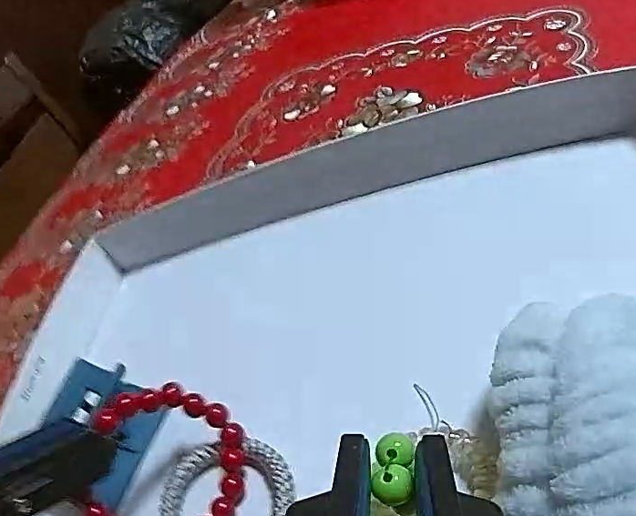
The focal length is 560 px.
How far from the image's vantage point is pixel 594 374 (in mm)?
119

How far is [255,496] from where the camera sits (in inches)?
7.45

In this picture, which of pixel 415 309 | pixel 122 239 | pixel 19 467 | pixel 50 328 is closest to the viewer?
pixel 19 467

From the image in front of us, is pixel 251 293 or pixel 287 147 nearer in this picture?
pixel 251 293

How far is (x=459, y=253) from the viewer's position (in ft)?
0.755

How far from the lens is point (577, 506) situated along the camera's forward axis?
0.102 m

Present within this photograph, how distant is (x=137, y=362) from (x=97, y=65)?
29.57 inches

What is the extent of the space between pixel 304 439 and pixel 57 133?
0.960 meters

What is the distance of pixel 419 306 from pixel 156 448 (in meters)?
0.130

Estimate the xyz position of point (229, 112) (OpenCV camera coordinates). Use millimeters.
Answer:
(-81, -132, 493)

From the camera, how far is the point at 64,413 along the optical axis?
0.770 ft

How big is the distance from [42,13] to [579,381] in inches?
50.37

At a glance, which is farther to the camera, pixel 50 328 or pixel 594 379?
pixel 50 328

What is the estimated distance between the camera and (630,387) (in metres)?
0.110

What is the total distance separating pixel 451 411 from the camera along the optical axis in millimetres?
179

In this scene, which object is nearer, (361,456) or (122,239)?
(361,456)

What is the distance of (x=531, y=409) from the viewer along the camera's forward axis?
129mm

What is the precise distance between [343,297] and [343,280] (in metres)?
0.010

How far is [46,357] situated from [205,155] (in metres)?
0.214

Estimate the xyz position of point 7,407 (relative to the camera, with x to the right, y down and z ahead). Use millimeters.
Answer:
(-166, 74, 258)

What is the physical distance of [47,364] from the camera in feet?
0.951

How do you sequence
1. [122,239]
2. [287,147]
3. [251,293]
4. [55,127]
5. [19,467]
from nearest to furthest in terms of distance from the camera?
[19,467]
[251,293]
[122,239]
[287,147]
[55,127]

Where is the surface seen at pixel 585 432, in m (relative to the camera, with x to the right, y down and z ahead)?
(0.058, 0.038, 0.109)
